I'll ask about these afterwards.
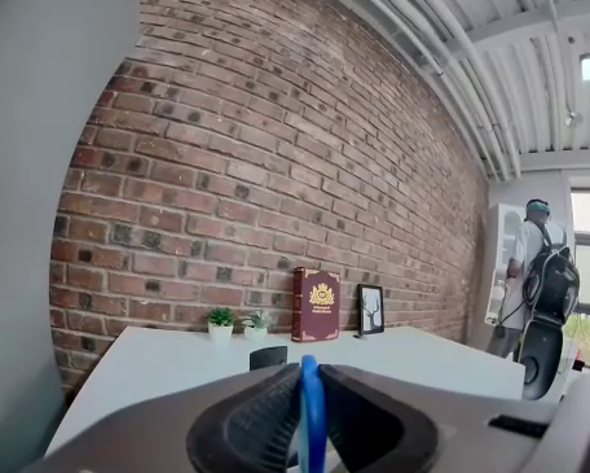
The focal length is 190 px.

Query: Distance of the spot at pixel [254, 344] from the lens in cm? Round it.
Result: About 47 centimeters.
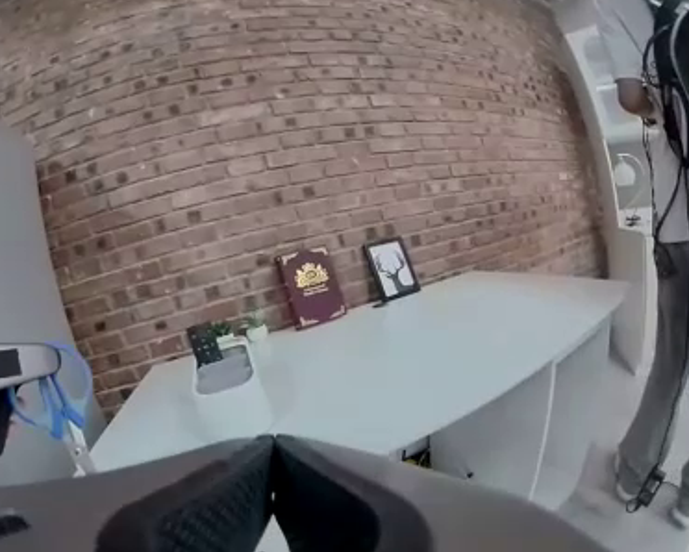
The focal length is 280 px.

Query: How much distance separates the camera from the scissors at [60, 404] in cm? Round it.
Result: About 13 centimeters.
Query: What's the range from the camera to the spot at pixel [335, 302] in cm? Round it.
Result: About 84 centimeters.
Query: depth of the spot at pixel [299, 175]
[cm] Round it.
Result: About 88 centimeters.
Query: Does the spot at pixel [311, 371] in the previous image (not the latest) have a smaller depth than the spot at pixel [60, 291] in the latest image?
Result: Yes.
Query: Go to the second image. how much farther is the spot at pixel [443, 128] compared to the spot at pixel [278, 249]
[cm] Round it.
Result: About 28 centimeters.
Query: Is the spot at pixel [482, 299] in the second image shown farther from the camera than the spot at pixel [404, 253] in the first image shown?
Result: No.
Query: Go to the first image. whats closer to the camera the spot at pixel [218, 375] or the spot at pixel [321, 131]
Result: The spot at pixel [218, 375].
